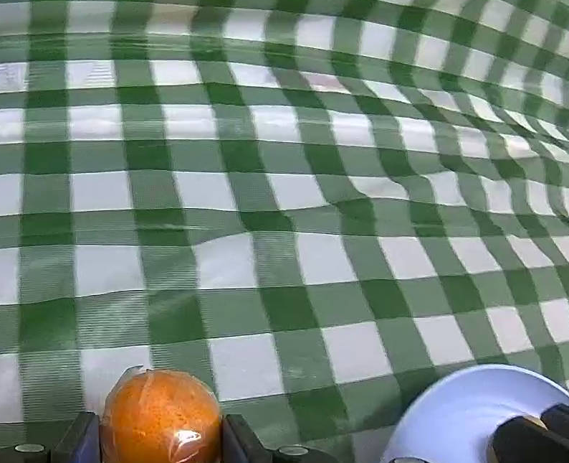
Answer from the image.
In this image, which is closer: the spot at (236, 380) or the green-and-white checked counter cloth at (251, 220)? the spot at (236, 380)
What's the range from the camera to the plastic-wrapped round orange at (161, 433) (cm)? 12.1 cm
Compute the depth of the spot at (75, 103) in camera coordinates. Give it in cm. 31.9 cm
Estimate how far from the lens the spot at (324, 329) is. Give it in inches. 10.6 in
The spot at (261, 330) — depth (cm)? 25.6 cm
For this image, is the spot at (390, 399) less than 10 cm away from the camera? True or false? false
